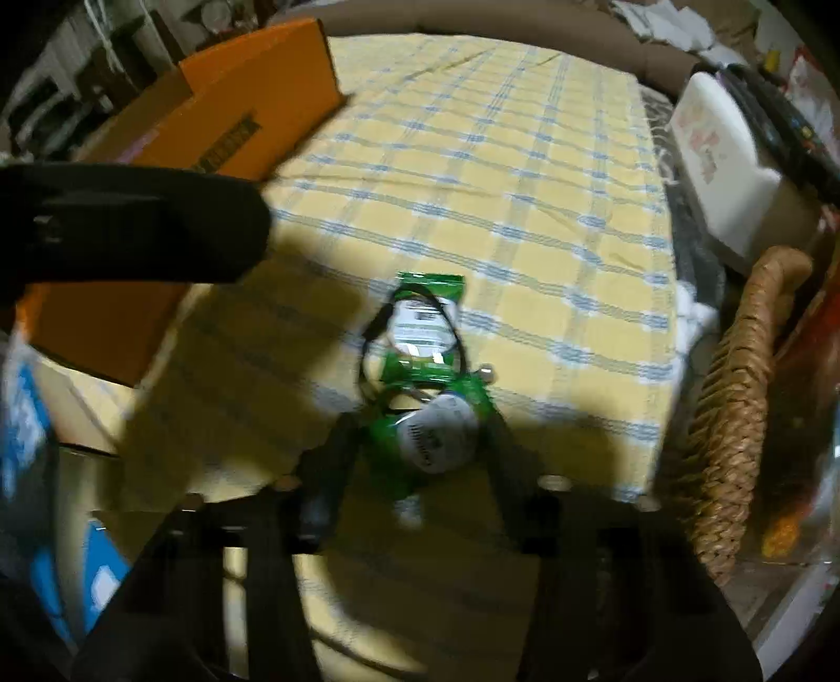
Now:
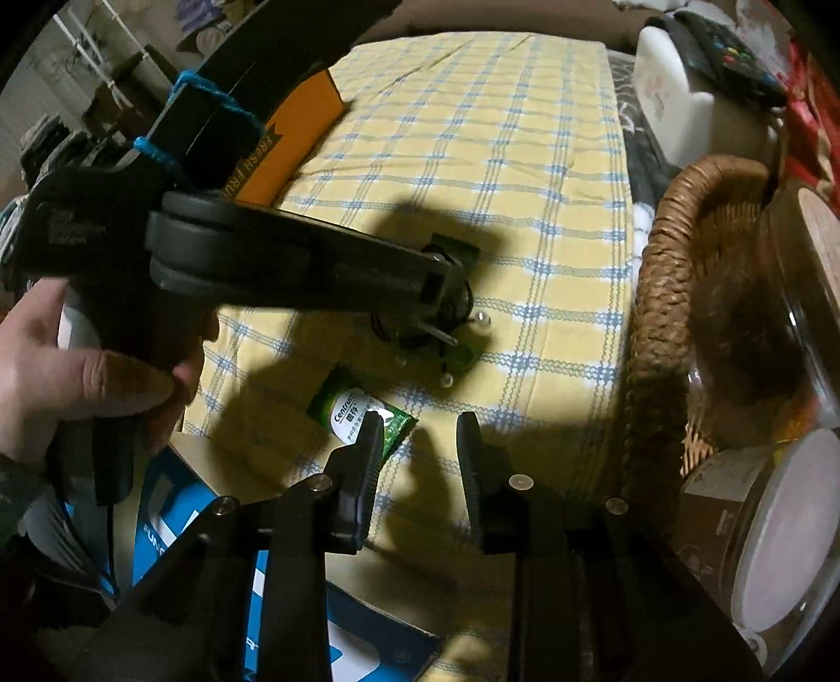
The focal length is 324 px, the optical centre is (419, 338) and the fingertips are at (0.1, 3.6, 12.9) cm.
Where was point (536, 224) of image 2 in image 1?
[568, 294]
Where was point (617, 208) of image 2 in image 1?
[658, 284]
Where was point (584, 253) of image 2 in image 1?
[620, 339]
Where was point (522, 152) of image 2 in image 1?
[552, 192]
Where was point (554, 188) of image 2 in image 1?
[588, 246]
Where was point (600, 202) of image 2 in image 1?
[640, 273]
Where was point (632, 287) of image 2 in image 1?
[672, 395]
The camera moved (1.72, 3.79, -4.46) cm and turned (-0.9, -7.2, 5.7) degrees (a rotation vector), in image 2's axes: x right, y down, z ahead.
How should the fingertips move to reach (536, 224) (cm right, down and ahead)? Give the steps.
In image 1: (568, 294)
Lens distortion: small
With the camera's turn undone = (568, 294) rotated by (0.9, 7.2, -5.7) degrees = (615, 268)
Parallax in x = 615 − 536 = 79 px
Pixels from centre = 615 − 419 = 196 px
Depth = (focal length × move right − pixels from centre × move ahead) ÷ parallax = (324 × 1.72 − 196 × (-4.46)) ÷ 79 = (557.28 − (-874.16)) ÷ 79 = 1431.44 ÷ 79 = 18.1 cm
Right of the camera ≈ 7.2 cm
Down from the camera ≈ -7.0 cm
From the fingertips = (right, down, depth) − fingertips = (7.2, -7.0, 18.1) − (0.1, 3.6, 12.9) = (7.1, -10.6, 5.2) cm
Between the fingers? no
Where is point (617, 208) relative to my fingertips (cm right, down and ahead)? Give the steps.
In image 1: (658, 284)
Lens distortion: too large to triangulate
Depth by eye ≈ 16.8 cm
Right of the camera ≈ 12.7 cm
Down from the camera ≈ -8.4 cm
From the fingertips = (right, down, depth) − fingertips = (12.7, -8.4, 16.8) − (0.1, 3.6, 12.9) = (12.6, -12.0, 3.9) cm
Between the fingers? no
